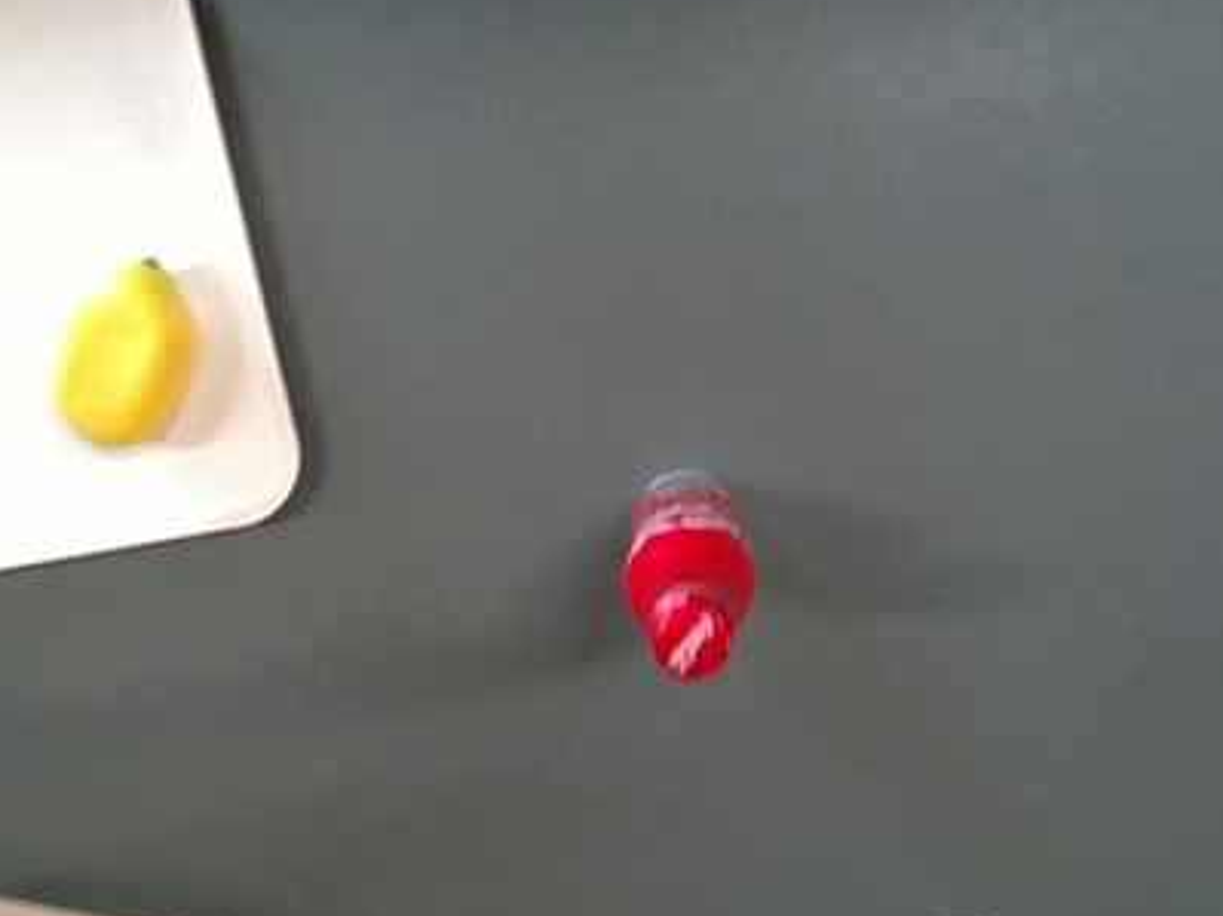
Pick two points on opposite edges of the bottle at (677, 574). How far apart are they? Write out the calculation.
Actual span: about 4.8 cm
Edge pixels: (623, 574), (752, 574)
Span in the image = 752 - 623 = 129 px
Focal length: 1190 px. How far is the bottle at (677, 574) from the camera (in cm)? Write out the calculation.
Distance = focal length * actual span / span in the image = 1190 * 4.8 / 129 = 44.3 cm
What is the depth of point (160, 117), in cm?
52.8
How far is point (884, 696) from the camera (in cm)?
58.8
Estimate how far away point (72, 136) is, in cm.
53.0
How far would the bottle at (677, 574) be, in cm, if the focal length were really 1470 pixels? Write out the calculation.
Distance = focal length * actual span / span in the image = 1470 * 4.8 / 129 = 54.7 cm
